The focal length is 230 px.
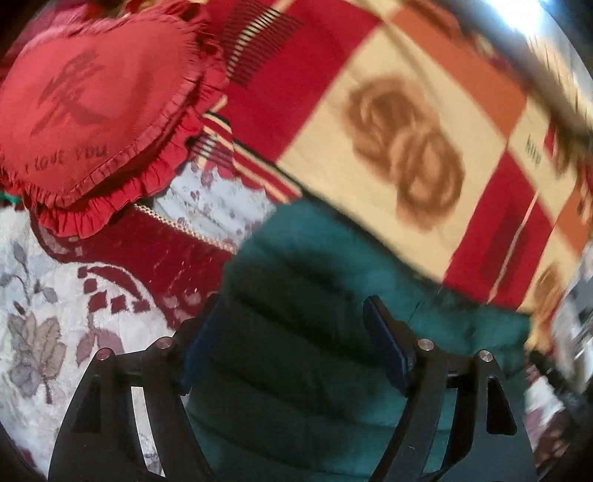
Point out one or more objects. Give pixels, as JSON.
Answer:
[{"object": "red heart-shaped ruffled pillow", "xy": [93, 111]}, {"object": "green quilted jacket", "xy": [334, 297]}, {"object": "floral bedspread", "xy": [45, 334]}]

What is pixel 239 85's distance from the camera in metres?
0.228

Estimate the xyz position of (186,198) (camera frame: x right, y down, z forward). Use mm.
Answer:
(-143, -59, 280)

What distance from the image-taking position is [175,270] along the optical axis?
0.254m

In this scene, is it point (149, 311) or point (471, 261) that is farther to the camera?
point (471, 261)

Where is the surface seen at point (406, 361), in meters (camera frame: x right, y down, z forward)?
(0.041, 0.043, 0.068)

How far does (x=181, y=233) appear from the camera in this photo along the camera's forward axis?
28.3 cm

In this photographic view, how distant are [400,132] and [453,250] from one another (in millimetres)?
181

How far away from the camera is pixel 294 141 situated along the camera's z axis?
251 millimetres

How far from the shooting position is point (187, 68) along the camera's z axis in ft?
0.722

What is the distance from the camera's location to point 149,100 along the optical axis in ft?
0.665

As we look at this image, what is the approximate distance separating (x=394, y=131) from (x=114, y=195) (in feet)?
1.250

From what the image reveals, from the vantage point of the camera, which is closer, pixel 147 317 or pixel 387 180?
pixel 147 317

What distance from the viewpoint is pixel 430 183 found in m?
0.258

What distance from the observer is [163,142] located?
24.1 cm

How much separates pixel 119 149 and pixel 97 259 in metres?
0.143

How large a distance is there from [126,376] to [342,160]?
27.9 cm

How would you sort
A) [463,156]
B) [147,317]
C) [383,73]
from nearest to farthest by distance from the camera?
[147,317]
[383,73]
[463,156]
